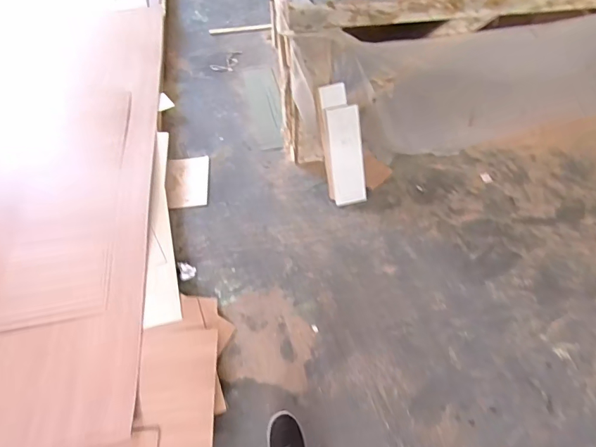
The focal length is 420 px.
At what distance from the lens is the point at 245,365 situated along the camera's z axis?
1421 mm

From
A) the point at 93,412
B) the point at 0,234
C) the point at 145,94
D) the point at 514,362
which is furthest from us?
the point at 145,94

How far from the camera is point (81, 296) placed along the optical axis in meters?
1.48

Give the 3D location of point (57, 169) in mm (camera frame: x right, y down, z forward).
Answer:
(-1101, -252, 1906)

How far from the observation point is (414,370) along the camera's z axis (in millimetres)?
1414

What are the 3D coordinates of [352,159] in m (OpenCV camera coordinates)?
(0.227, -0.269, 1.708)

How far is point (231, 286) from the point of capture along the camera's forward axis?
1.56m

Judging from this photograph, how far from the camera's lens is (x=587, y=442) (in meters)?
1.29

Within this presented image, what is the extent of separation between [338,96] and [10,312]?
138.9cm

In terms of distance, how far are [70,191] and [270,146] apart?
93.6 cm

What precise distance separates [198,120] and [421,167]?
115.7 centimetres

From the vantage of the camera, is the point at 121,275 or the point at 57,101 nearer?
the point at 121,275

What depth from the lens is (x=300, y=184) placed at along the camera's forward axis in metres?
1.87

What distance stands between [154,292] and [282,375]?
530 mm

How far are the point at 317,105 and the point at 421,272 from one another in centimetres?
76.9

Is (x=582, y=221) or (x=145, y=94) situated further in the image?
(x=145, y=94)

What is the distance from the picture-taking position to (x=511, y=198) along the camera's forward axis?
180.8 centimetres

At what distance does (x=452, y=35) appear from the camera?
156.1 cm

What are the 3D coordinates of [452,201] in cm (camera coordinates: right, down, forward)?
(67.8, -9.9, 180.5)

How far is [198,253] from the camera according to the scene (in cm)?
164.1

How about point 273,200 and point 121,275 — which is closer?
point 121,275

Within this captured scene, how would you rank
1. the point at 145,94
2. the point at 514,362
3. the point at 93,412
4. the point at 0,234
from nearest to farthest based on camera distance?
the point at 93,412 → the point at 514,362 → the point at 0,234 → the point at 145,94

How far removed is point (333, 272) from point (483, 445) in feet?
2.32
